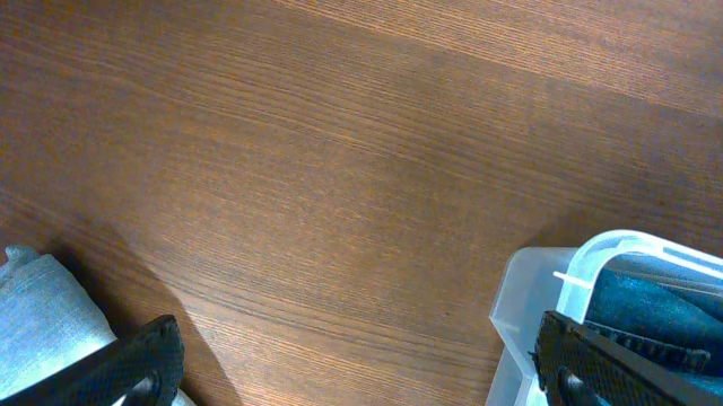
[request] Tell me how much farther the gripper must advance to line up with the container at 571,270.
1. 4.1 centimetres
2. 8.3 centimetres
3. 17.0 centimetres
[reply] 2
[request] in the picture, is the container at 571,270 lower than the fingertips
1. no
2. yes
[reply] 1
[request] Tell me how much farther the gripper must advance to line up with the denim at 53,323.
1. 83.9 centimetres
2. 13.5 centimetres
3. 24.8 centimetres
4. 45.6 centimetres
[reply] 2
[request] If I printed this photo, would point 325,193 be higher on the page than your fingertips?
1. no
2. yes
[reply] 2
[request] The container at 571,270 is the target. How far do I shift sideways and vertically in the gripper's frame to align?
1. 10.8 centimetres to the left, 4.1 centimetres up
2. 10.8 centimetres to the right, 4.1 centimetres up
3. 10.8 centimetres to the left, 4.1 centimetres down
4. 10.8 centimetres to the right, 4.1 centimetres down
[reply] 4
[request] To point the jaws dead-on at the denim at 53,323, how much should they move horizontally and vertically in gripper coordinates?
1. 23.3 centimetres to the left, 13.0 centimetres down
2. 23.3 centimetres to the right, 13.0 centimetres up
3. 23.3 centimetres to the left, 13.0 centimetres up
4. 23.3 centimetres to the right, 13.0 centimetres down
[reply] 1
